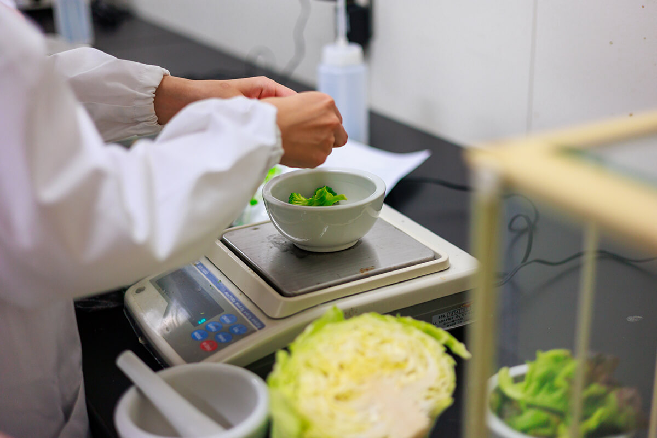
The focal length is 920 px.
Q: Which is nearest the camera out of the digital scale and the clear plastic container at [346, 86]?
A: the digital scale
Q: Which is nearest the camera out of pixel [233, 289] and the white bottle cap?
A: pixel [233, 289]
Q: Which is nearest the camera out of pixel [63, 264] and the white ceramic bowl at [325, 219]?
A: pixel [63, 264]
